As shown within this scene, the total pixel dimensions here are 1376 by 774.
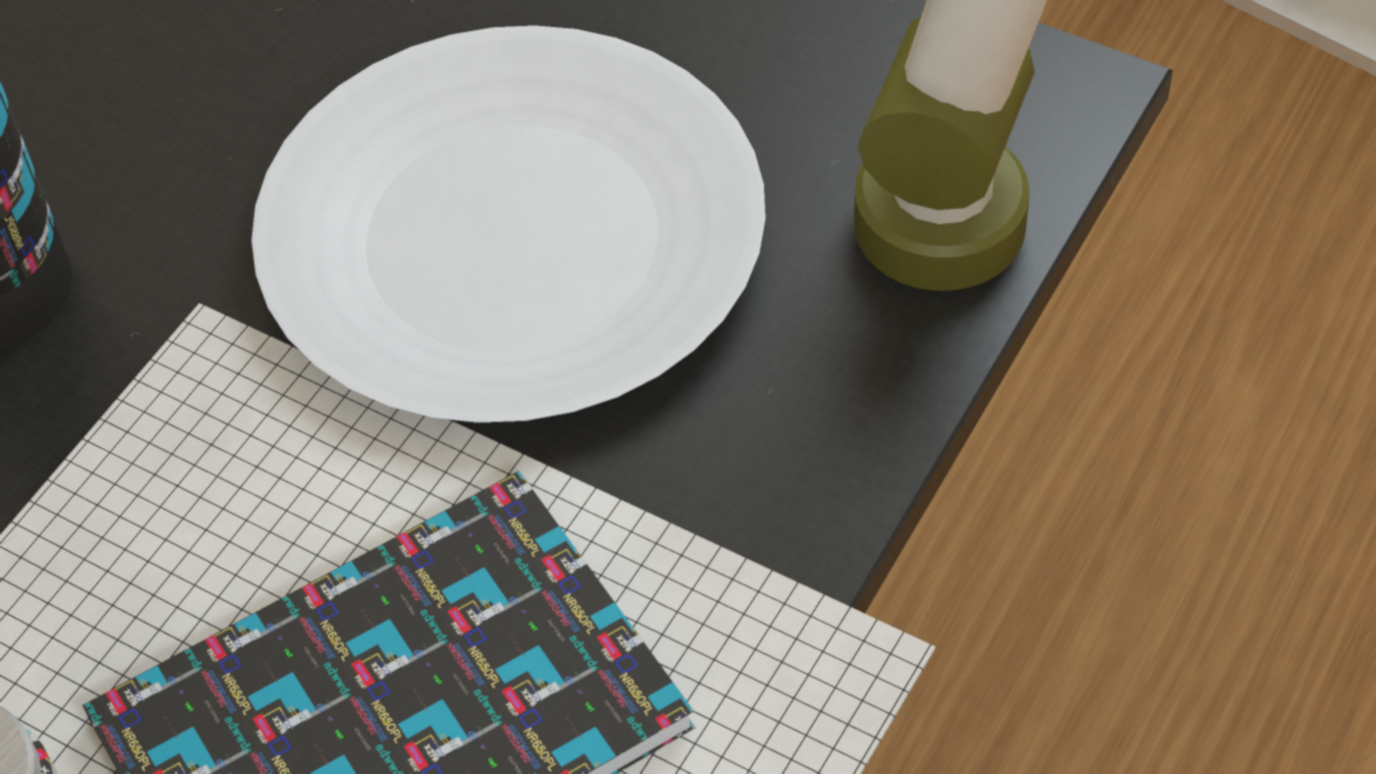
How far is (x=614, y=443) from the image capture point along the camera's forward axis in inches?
48.68

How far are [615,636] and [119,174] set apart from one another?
0.41 m

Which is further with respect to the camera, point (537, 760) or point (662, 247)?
point (662, 247)

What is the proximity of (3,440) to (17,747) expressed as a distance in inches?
11.28

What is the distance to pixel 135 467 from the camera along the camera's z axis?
123.7cm

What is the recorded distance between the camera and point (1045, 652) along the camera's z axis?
6.088 feet

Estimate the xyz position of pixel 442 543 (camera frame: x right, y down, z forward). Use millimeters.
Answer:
(-116, 74, 1183)

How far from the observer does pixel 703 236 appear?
1297 mm

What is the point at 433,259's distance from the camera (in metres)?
1.30

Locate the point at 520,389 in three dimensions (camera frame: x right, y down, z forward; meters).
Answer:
(-0.083, 0.001, 1.240)

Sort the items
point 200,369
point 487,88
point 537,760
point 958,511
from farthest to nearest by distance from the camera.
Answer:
point 958,511, point 487,88, point 200,369, point 537,760

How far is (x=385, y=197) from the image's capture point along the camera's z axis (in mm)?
1331

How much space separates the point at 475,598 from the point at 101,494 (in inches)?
8.06

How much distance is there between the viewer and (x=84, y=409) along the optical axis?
1.26 meters

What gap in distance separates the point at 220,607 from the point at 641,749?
21.8 cm

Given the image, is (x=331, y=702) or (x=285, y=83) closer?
(x=331, y=702)

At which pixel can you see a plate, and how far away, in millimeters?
(508, 224), 1317 millimeters

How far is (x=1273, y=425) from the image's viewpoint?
196.7 cm
